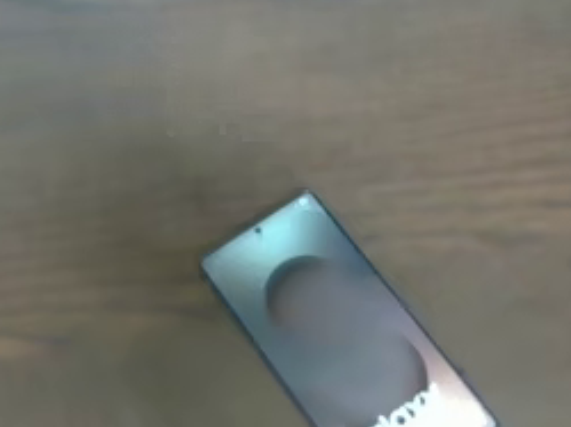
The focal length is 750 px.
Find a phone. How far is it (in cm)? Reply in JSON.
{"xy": [393, 407], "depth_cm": 36.9}
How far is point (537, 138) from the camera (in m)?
0.436
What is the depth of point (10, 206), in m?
0.425
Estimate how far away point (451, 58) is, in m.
0.458
